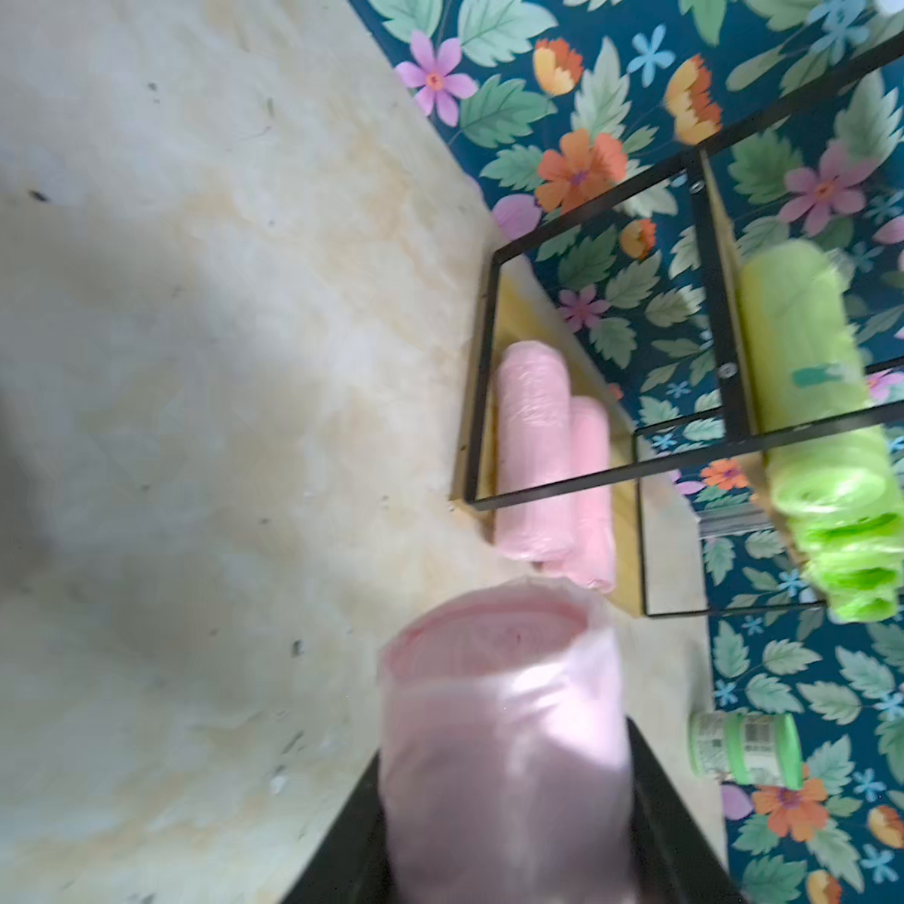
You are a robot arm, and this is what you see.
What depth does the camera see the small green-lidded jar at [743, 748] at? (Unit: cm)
~54.2 cm.
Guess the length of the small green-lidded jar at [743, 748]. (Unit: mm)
~116 mm.
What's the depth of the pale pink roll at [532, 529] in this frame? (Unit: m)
~0.307 m.
